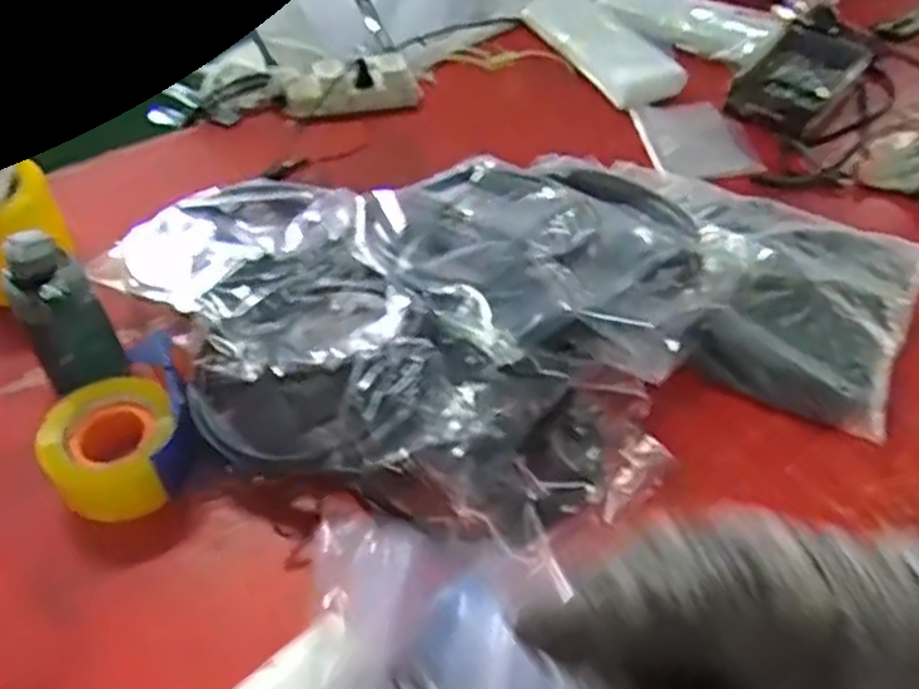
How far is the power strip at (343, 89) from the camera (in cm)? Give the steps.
Edges: (283, 92), (417, 79)
Real size ≈ 17.9 cm
Apparent size = √((417 − 283)² + (92 − 79)²) = 135 px
Focal length ≈ 840 px
Distance from the camera = focal length × real size / apparent size = 840 × 17.9 / 135 = 111.4 cm
